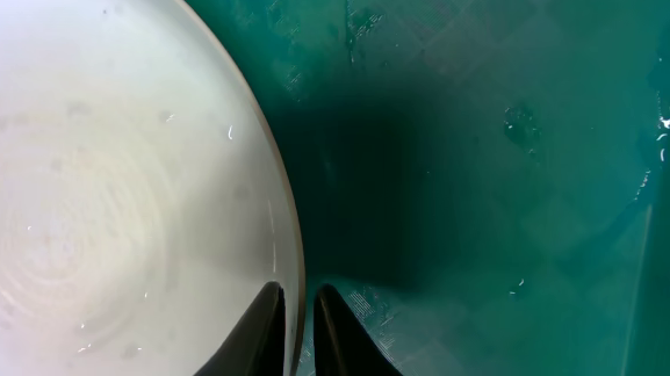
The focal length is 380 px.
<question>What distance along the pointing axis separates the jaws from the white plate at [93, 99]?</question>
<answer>roughly 3.6 cm</answer>
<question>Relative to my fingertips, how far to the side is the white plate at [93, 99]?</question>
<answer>6.0 cm left</answer>
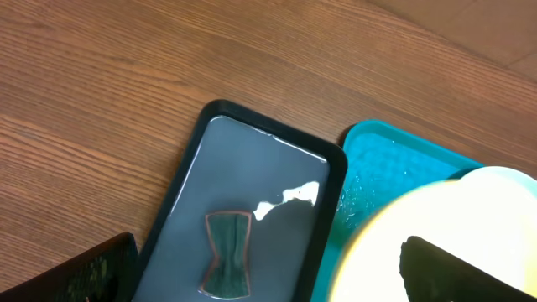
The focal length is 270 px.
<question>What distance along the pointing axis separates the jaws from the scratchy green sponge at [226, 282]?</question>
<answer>roughly 14.3 cm</answer>
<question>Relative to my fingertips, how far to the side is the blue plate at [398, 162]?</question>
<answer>18.3 cm right</answer>
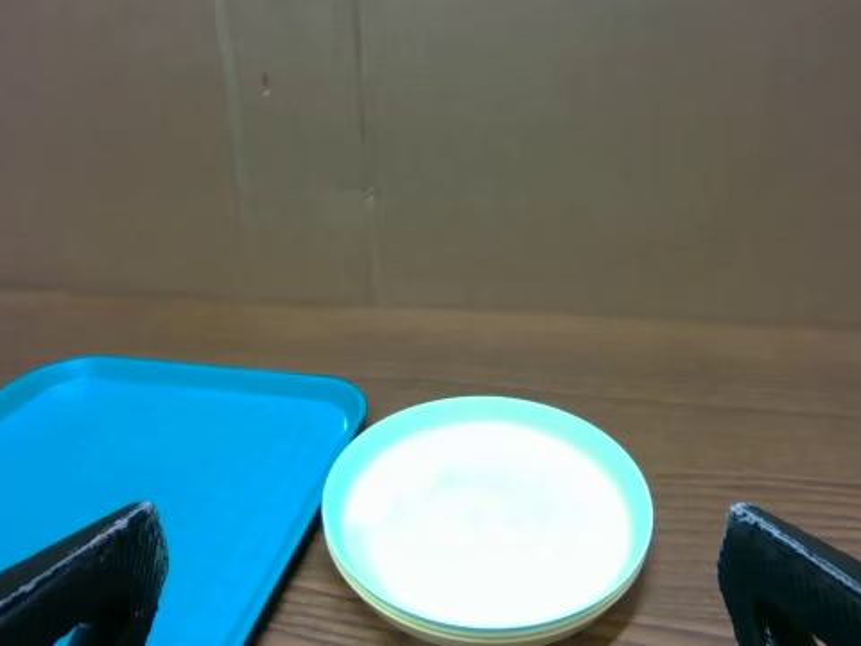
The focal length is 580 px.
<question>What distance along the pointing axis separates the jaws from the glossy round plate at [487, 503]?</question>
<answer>roughly 20.1 cm</answer>
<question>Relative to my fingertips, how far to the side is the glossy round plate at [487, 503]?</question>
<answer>2.7 cm right</answer>
